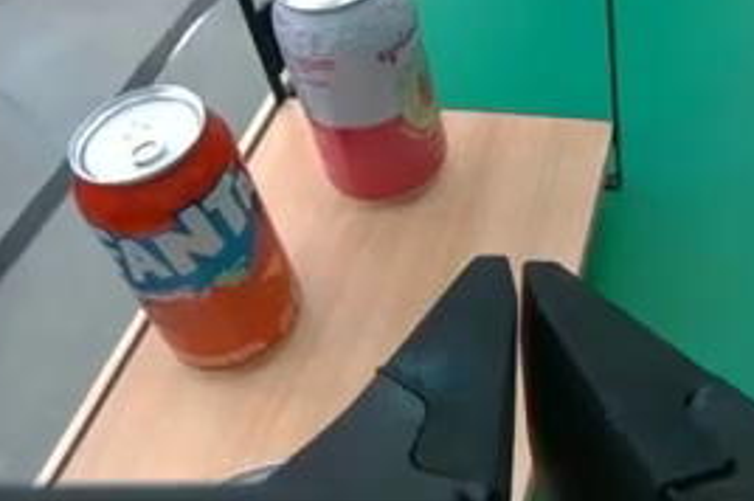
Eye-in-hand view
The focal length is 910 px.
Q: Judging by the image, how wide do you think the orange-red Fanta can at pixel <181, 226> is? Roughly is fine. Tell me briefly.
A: Somewhere near 6 centimeters.
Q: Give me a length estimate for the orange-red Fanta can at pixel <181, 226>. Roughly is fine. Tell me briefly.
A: 12 centimeters, roughly.
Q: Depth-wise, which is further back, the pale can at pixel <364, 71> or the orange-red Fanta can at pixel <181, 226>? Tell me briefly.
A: The pale can, by depth.
